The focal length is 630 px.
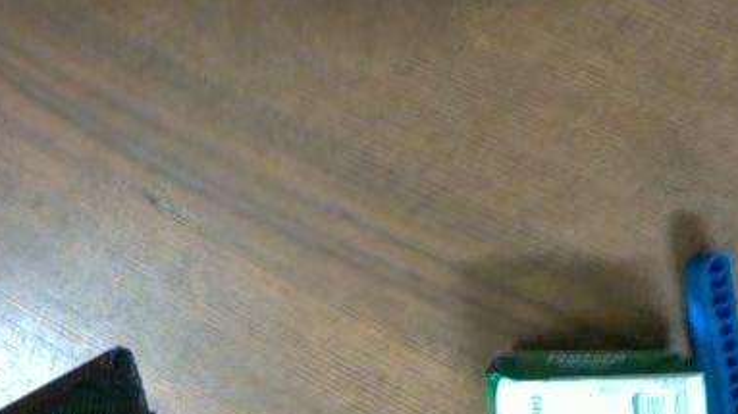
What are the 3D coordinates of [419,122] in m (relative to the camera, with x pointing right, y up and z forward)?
(0.016, 0.026, 0.192)

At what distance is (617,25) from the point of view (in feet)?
0.584

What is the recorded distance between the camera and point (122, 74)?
214 mm

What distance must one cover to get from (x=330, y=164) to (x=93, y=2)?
0.321ft

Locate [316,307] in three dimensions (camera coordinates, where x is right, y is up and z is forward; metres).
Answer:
(-0.015, -0.031, 0.200)

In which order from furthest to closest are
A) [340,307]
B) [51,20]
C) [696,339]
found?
[51,20], [340,307], [696,339]

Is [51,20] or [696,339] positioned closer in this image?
[696,339]

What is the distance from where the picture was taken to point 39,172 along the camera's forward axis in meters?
0.220

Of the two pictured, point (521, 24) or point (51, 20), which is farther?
point (51, 20)

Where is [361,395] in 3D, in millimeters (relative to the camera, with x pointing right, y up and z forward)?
(-1, -57, 198)

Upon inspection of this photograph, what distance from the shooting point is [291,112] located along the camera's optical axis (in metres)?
0.201

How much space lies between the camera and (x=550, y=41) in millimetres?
183

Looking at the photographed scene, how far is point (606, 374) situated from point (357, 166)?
94 mm

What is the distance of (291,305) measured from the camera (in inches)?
7.95

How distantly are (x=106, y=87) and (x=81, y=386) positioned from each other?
15.0 cm

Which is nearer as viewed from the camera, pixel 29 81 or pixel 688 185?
pixel 688 185

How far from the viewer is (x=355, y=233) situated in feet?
0.647

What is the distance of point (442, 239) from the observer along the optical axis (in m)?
0.191

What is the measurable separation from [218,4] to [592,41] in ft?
0.393

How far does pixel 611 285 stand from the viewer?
18.0 cm

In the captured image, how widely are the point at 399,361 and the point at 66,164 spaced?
0.126 meters

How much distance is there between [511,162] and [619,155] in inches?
1.27

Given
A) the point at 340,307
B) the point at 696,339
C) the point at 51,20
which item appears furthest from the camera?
the point at 51,20
